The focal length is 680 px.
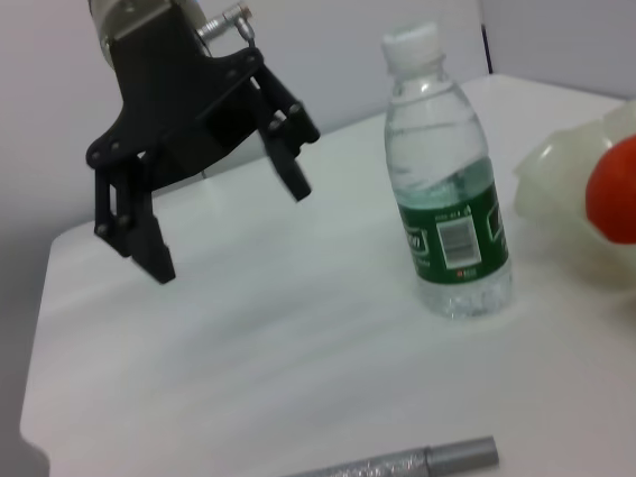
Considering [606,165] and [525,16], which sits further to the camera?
[525,16]

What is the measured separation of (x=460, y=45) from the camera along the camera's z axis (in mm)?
886

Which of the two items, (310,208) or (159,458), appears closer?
(159,458)

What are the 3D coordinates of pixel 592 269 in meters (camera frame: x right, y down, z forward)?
(0.175, 0.020, 0.433)

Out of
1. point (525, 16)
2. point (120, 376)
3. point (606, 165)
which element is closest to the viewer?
point (606, 165)

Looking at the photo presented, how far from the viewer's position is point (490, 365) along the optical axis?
37.8 cm

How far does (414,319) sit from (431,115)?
0.14 meters

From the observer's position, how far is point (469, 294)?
0.41 m

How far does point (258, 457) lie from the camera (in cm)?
36.7

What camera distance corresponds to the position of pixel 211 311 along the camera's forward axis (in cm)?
53.1

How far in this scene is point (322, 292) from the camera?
0.51 metres

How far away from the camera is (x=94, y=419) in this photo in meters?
0.45

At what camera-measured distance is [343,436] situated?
0.36 meters

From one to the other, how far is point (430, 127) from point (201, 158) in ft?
0.42

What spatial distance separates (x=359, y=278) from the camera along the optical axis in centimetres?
50.9

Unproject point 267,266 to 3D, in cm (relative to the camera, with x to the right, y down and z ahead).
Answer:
(-4.3, 2.4, 57.6)

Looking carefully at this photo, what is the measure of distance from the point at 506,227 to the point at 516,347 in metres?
0.15

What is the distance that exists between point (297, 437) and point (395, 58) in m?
0.21

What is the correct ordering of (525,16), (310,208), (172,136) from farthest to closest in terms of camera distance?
(525,16)
(310,208)
(172,136)

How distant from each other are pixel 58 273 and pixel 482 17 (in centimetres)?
59.9

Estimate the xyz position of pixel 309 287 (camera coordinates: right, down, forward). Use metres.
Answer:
(-0.007, 0.038, 0.519)

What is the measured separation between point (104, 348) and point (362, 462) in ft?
0.90
